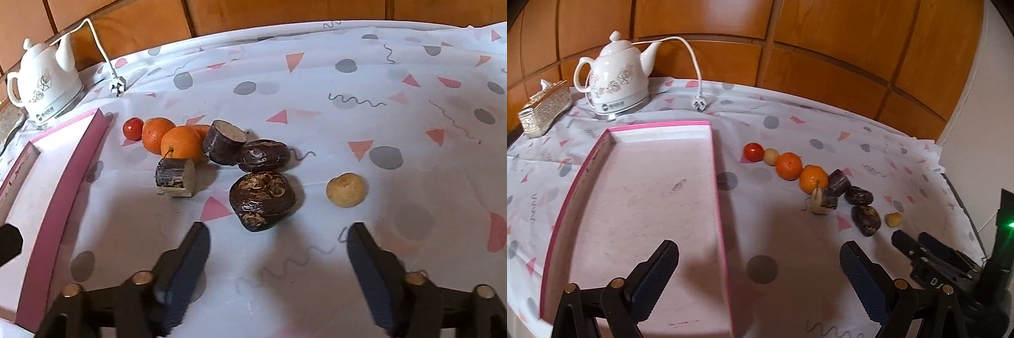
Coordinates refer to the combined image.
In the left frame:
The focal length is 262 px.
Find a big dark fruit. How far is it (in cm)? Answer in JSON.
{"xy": [262, 202], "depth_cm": 17.5}
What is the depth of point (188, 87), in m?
0.356
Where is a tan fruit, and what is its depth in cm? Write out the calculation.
Location: (346, 189)
Edges: (326, 197), (366, 184)
Apparent size = √((366 - 326)² + (197 - 184)²) = 42 px
Real size ≈ 3.0 cm
Depth = focal length × real size / apparent size = 262 × 3.0 / 42 = 18.7 cm
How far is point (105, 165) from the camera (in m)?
0.253
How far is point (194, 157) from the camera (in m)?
0.226
